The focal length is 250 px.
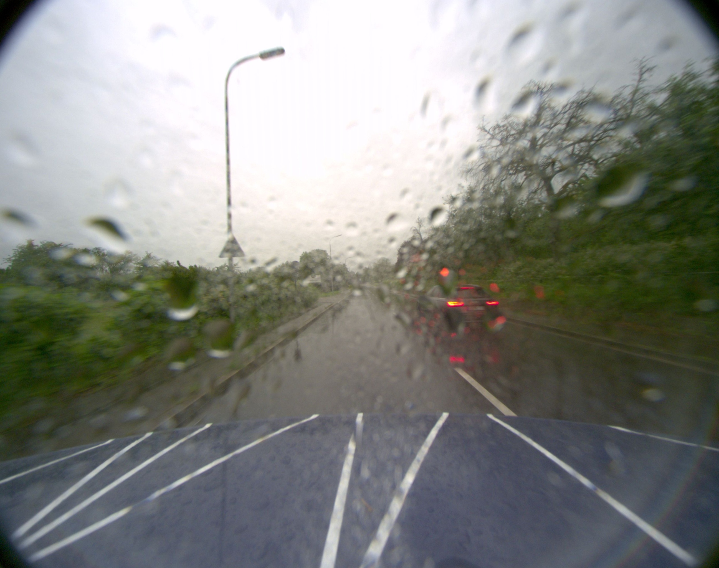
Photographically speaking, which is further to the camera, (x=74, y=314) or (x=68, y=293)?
(x=68, y=293)

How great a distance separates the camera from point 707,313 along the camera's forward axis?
5.44m

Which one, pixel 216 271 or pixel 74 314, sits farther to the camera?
pixel 216 271

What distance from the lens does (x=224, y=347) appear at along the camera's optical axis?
263 inches

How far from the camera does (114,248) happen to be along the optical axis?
62.5 meters

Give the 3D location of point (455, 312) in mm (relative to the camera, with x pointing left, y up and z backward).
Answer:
(-2599, -715, -6936)

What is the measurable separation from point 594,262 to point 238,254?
14364 millimetres

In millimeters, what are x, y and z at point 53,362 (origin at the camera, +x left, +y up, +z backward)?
(3917, -967, -3219)

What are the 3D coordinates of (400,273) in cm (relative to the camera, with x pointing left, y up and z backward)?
(-1267, 421, -7978)

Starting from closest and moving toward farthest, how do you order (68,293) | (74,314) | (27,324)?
(27,324), (74,314), (68,293)

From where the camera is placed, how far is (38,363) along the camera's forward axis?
10.4ft

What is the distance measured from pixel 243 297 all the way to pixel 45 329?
649 cm

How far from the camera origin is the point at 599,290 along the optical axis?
7.94 meters

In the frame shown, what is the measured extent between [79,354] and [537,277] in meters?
16.7

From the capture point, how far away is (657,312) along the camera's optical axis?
6.28 meters

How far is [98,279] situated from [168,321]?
63.2m

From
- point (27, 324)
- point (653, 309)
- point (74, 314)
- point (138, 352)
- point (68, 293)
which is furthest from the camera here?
point (68, 293)

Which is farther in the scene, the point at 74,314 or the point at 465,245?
the point at 465,245

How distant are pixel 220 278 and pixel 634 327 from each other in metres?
49.1

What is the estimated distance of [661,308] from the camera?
6.29m

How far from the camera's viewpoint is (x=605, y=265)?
9.85m

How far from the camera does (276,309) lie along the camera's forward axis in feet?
40.7

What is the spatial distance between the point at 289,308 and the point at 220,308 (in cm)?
645
